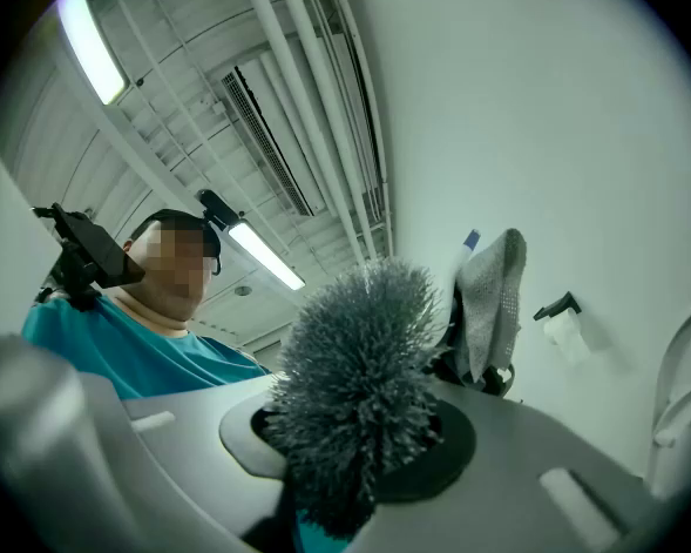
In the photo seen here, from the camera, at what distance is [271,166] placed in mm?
1187

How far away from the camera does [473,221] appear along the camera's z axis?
762mm

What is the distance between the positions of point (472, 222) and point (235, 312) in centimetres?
304.9

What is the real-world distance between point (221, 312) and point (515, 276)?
120.60 inches

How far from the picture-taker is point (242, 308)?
246.4 centimetres

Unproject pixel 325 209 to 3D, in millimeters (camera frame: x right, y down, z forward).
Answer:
(-228, -752, 1909)

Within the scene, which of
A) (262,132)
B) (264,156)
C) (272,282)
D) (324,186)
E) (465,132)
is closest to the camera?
(465,132)

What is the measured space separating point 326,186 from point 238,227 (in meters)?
0.806

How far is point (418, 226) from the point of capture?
138.0 cm

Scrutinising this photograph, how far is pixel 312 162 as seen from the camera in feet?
3.919

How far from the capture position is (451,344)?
13.8 cm

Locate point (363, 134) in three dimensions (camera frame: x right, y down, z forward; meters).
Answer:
(0.123, -1.079, 1.124)

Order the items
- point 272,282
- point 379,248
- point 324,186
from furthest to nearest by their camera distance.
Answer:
point 379,248 → point 272,282 → point 324,186

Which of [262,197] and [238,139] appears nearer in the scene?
[238,139]

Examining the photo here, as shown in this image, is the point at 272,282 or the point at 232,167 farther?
the point at 272,282

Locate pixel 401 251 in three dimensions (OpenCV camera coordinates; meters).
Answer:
(0.690, -0.305, 2.087)

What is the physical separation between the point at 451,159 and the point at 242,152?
1477mm

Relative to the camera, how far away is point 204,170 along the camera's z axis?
3.618 ft

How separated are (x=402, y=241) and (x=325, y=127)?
52.68 inches

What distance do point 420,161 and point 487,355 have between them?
1178 mm

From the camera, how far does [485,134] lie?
0.444 metres

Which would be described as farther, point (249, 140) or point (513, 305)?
point (249, 140)

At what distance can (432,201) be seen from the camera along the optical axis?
102.5 cm
